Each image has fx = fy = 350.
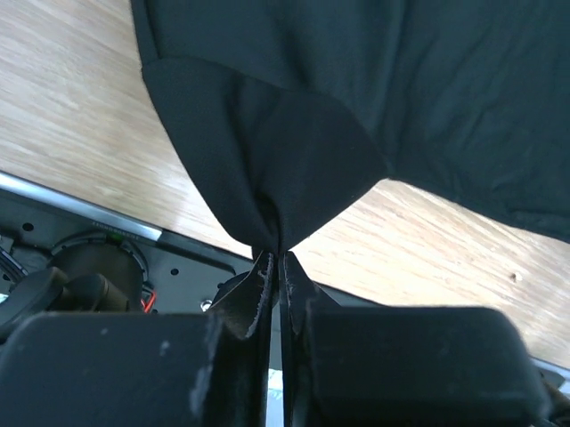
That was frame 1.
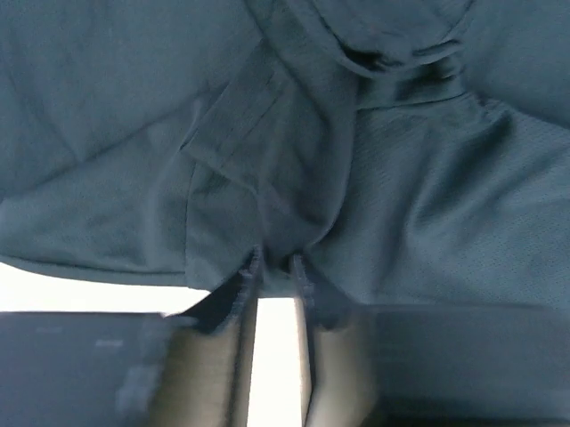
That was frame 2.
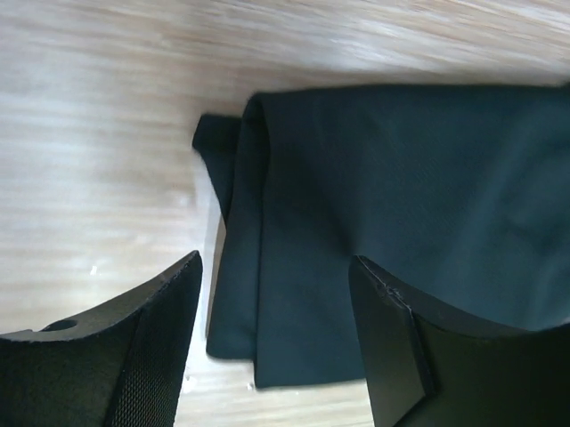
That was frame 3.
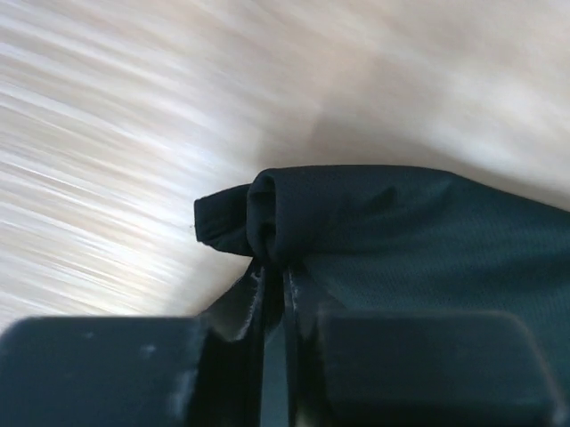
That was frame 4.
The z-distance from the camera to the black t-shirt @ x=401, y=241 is 150 millimetres.
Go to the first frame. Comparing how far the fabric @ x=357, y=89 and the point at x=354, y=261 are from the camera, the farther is the point at x=354, y=261.
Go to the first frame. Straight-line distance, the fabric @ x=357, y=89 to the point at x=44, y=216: 238 millimetres.
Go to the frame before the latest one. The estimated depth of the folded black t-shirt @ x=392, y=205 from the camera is 178 millimetres.
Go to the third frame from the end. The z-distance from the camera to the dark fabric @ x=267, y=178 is 149 millimetres.
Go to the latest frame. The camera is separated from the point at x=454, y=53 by 125 millimetres.
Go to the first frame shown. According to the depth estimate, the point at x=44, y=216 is 232 millimetres from the camera.
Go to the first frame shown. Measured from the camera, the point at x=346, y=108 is 267 millimetres away.
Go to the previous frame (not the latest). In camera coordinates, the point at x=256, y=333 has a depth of 215 millimetres.
